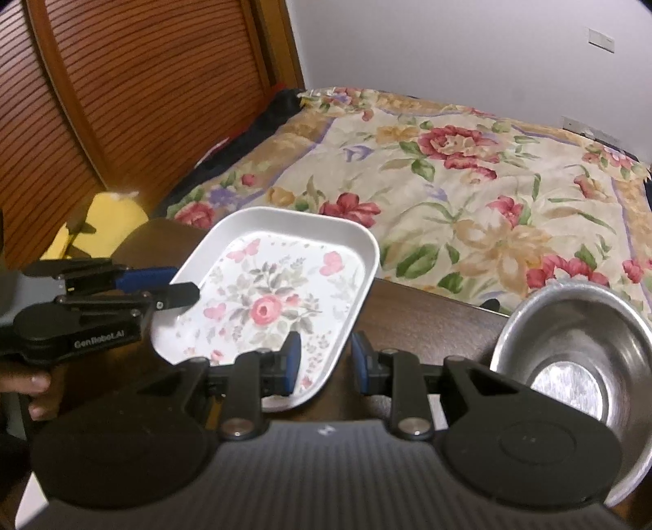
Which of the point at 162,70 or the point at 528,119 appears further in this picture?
the point at 528,119

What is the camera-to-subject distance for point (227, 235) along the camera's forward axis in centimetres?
25.5

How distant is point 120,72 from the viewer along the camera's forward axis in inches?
20.24

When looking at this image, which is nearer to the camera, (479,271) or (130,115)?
(479,271)

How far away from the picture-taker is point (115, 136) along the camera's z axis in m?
0.586

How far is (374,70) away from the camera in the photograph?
1.629 metres

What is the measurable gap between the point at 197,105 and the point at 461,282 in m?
0.886

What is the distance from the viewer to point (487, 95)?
4.583 feet

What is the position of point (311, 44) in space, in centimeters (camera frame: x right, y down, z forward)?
(-10.8, -151.6, 164.7)

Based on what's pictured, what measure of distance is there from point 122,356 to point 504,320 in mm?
292

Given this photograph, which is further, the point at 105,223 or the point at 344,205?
the point at 344,205

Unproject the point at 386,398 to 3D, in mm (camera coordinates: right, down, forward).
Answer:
(33, 75, 158)

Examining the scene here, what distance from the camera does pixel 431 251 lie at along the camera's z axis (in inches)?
22.11

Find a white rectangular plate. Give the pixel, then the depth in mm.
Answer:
(277, 294), 215 mm

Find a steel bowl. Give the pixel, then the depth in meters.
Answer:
(578, 359), 0.130 meters

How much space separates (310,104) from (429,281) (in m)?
0.830

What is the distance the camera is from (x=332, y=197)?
2.340ft

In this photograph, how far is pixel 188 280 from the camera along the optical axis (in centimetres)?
22.6

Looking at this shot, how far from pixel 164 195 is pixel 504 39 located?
180.3 centimetres
